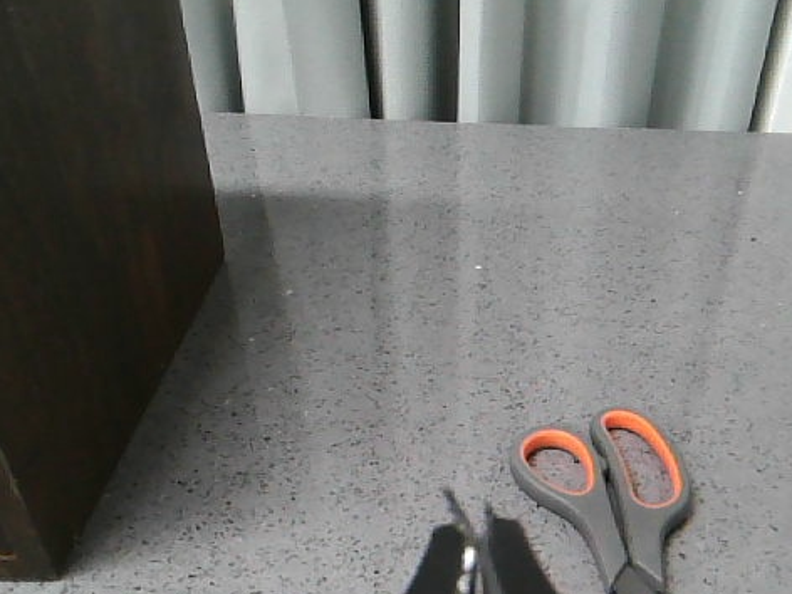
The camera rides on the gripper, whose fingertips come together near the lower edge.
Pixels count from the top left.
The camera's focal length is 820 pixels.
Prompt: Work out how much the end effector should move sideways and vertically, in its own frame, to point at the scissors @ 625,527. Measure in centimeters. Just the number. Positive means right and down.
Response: (+6.4, +11.4)

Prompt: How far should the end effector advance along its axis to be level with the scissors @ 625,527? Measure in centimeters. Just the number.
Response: 19.5

